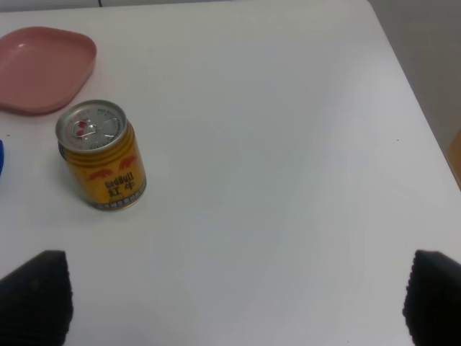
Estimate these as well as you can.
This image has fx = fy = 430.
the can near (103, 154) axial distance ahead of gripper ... 9.8 inches.
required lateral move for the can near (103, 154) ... Left.
